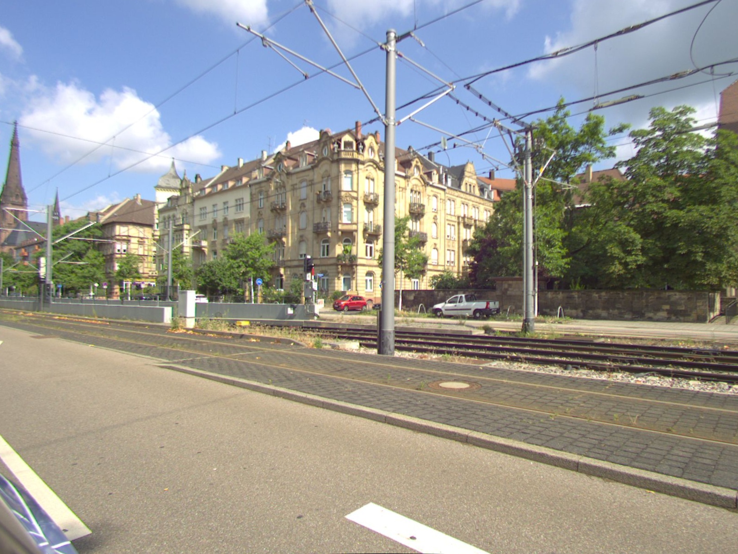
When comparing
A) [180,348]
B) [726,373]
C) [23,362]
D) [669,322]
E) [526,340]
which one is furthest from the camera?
[669,322]

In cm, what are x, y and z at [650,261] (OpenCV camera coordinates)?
(1557, -86, 2485)

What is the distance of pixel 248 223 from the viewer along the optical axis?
210 ft

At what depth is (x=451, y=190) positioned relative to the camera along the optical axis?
218ft

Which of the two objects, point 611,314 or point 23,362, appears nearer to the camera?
point 23,362

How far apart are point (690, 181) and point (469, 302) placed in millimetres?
13945

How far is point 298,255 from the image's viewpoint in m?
56.7

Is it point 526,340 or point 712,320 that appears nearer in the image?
point 526,340

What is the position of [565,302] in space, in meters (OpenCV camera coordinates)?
(12.35, 1.56, 28.44)

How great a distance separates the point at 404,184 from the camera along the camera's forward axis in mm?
58355

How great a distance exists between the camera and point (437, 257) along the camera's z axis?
63448mm

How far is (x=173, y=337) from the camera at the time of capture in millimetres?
15245

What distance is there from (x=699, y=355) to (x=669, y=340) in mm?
4042

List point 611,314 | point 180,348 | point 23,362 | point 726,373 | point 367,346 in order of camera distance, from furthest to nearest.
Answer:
point 611,314
point 367,346
point 180,348
point 23,362
point 726,373

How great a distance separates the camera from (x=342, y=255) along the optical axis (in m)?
51.8

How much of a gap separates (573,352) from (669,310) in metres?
16.5

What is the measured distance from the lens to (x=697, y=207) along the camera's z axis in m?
23.8

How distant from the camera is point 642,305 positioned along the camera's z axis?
83.5 ft

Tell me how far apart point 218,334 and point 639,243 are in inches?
901

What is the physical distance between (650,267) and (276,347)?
23.1m

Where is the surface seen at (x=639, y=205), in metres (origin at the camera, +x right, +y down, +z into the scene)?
(15.27, -3.92, 25.37)

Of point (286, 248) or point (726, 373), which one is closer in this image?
point (726, 373)

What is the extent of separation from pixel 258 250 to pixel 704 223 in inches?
1454
